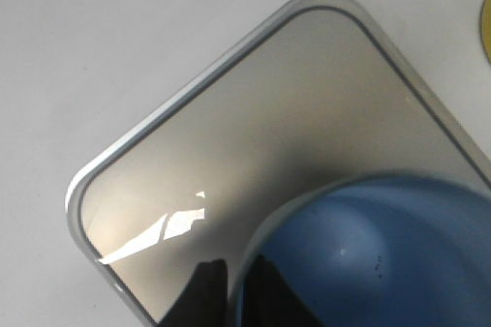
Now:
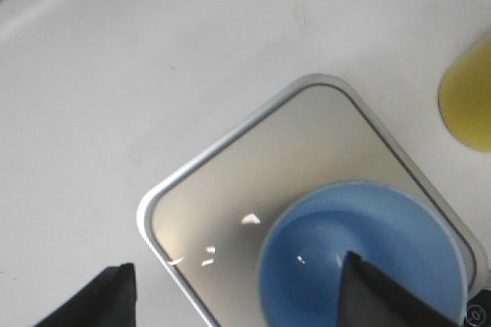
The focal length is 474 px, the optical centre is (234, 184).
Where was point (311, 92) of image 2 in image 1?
[306, 19]
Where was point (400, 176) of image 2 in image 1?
[434, 136]
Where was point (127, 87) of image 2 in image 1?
[49, 19]
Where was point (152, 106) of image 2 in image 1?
[86, 46]
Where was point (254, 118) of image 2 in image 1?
[226, 59]
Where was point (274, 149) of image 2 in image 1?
[255, 103]
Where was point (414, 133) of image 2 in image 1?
[446, 72]
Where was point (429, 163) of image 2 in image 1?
[467, 113]
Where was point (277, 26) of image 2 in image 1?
out of view
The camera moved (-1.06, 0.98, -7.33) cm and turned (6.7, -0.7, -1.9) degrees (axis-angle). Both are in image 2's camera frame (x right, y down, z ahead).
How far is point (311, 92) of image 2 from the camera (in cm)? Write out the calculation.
In image 1: (306, 19)
Lens distortion: small
Without the rotation = (306, 19) rotated by (-6.7, 0.7, 1.9) degrees = (314, 81)
Disparity in y = 81 - 92 = -11 px
Pixels from centre = 81 - 184 = -103 px
Depth = (focal length * move down - pixels from centre * move ahead) / disparity = (474 * 0.98 - (-103) * (-7.33)) / (-11) = (464.52 - 754.99) / (-11) = -290.47 / (-11) = 26.4 cm
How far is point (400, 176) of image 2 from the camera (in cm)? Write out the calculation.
In image 1: (434, 136)
Lens distortion: small
Without the rotation = (434, 136) rotated by (-6.7, 0.7, 1.9) degrees = (441, 198)
Disparity in x = 441 - 400 = 41 px
Pixels from centre = 441 - 234 = 207 px
Depth = (focal length * move right - pixels from centre * move ahead) / disparity = (474 * (-1.06) - 207 * (-7.33)) / 41 = (-502.44 - (-1517.31)) / 41 = 1014.87 / 41 = 24.8 cm
